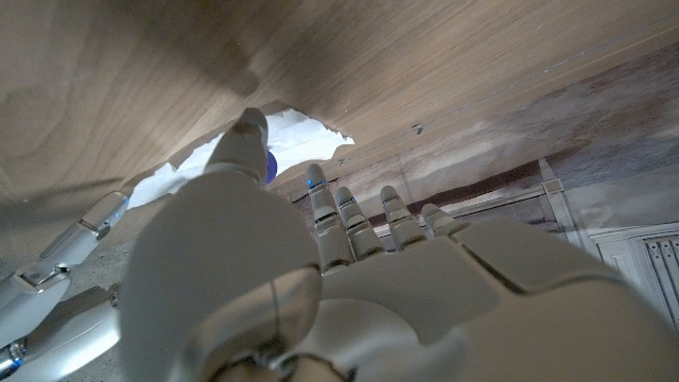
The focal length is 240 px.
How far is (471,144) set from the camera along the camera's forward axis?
59.6 centimetres

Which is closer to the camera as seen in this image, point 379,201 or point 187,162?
point 187,162

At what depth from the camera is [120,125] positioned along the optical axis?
13.1cm

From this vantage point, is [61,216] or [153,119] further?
[61,216]

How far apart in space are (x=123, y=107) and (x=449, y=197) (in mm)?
668

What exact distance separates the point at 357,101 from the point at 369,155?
35.9cm

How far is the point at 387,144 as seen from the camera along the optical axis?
1.596 ft

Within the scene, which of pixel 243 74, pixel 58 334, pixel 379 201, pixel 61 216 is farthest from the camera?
pixel 379 201

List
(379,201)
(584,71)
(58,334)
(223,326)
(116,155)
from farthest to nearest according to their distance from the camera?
(379,201) > (584,71) > (58,334) > (116,155) > (223,326)

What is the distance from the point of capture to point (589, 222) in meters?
0.463

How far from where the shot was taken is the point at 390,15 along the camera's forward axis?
113 millimetres

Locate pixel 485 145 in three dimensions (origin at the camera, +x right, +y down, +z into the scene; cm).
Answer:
(37.0, -11.6, 57.7)

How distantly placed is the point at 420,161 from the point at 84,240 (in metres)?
0.676

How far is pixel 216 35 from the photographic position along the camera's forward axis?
93 mm

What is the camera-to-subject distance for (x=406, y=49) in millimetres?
148

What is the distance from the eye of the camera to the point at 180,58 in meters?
0.099

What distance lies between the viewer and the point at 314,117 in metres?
0.210

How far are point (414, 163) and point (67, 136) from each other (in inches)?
26.92

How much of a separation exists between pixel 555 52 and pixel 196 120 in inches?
13.77

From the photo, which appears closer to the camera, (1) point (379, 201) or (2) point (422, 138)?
(2) point (422, 138)

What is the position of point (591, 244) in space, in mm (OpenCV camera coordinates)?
(508, 86, 466)

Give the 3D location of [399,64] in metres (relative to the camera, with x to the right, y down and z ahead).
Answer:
(0.046, -0.085, 0.165)

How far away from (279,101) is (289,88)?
0.61 inches
